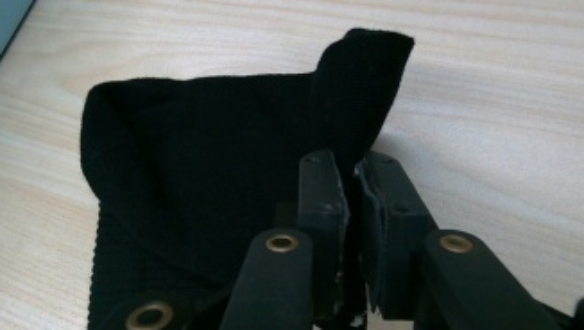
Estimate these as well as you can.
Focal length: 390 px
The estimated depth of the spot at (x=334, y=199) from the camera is 8.0 centimeters.
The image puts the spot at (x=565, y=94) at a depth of 13.9 centimeters.
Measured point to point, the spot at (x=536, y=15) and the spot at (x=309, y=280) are 15.4 centimeters apart.
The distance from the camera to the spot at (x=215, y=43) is 18.6 centimeters.
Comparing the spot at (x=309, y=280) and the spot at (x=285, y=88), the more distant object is the spot at (x=285, y=88).
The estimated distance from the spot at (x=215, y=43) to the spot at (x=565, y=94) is 14.9 centimeters.
